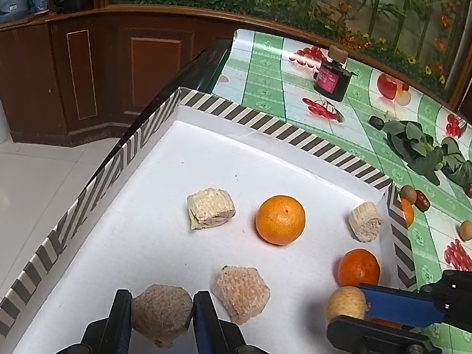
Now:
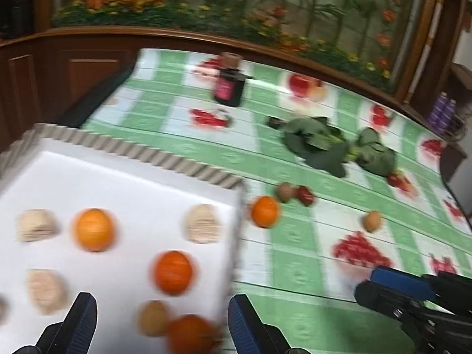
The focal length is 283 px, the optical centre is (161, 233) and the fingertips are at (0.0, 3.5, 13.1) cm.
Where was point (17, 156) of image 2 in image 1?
[162, 121]
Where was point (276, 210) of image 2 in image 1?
[412, 213]
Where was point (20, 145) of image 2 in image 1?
[166, 109]
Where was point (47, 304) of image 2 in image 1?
[253, 312]
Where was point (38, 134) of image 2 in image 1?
[179, 100]
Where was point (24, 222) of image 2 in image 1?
[205, 205]
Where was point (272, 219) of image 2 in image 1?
[410, 222]
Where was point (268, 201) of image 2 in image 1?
[407, 204]
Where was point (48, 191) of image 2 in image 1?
[197, 168]
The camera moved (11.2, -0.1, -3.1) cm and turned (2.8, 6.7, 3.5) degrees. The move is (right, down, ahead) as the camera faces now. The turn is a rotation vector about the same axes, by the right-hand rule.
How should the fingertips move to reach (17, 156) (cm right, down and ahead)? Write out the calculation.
In image 1: (162, 121)
Lens distortion: too large to triangulate
Estimated depth ≈ 25.0 cm
Right of the camera ≈ -14.5 cm
Down from the camera ≈ -7.7 cm
Offset = (right, down, depth) - fingertips = (-14.5, -7.7, 25.0) - (0.0, 3.5, 13.1) = (-14.5, -11.2, 11.9) cm
Between the fingers? no
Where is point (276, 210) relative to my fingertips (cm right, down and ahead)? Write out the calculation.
In image 1: (412, 213)
Lens distortion: too large to triangulate
Estimated depth ≈ 25.8 cm
Right of the camera ≈ 11.1 cm
Down from the camera ≈ -2.2 cm
Offset = (right, down, depth) - fingertips = (11.1, -2.2, 25.8) - (0.0, 3.5, 13.1) = (11.1, -5.7, 12.7) cm
Between the fingers? no
